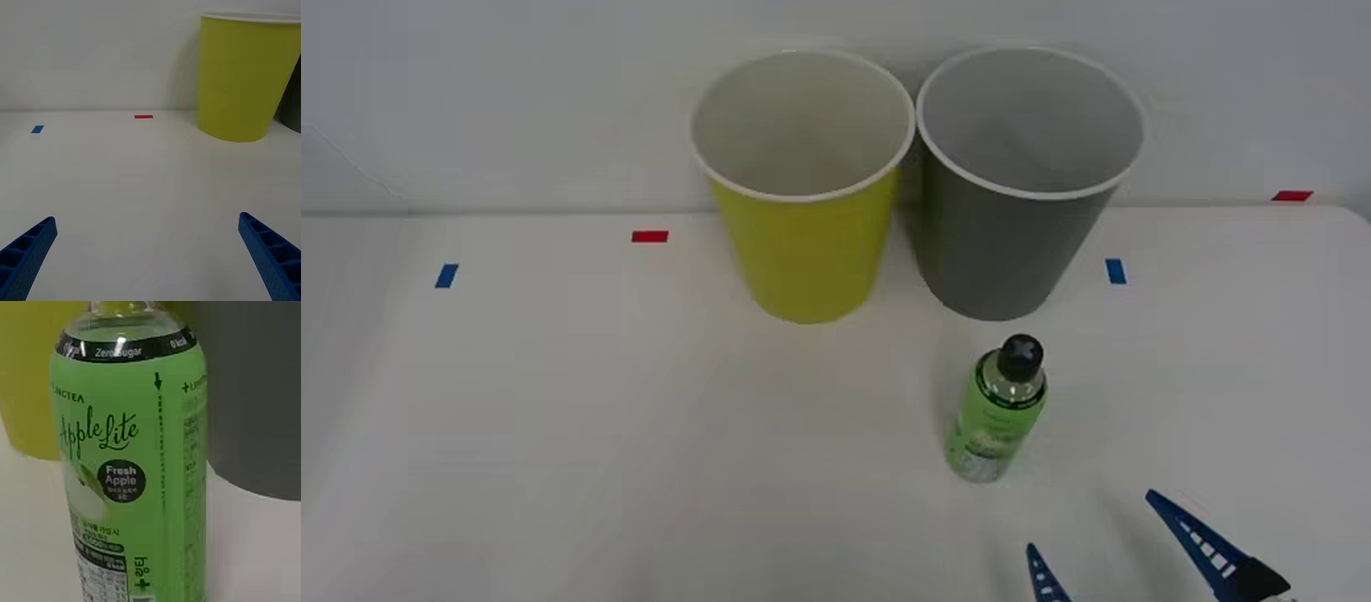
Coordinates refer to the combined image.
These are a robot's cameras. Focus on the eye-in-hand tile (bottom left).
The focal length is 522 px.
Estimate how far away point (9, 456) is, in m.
0.48
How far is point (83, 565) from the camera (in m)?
0.24
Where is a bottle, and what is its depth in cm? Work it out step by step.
Position in the image: (129, 456)
Edge pixels: (58, 444), (206, 444)
Size in the image = 206 - 58 = 148 px
True size ≈ 6.0 cm
Depth = focal length * true size / size in the image = 522 * 6.0 / 148 = 21.2 cm
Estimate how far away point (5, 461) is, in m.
0.47
